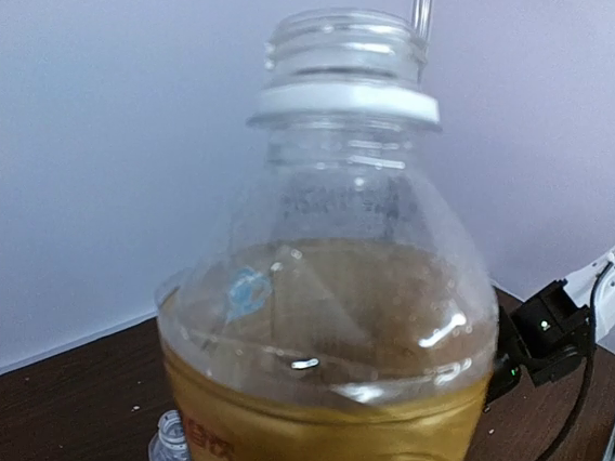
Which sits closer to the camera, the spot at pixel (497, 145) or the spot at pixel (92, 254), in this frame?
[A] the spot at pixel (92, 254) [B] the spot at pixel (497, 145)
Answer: [A]
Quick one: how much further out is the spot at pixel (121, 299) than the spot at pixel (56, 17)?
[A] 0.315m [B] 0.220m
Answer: [B]
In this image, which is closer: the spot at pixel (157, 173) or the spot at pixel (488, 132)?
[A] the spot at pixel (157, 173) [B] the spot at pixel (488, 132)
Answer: [A]
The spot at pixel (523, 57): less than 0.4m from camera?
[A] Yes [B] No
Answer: [B]
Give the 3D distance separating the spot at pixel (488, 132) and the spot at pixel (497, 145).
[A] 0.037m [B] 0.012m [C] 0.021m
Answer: [A]
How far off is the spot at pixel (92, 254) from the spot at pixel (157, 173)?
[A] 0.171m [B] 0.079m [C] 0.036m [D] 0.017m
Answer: [A]
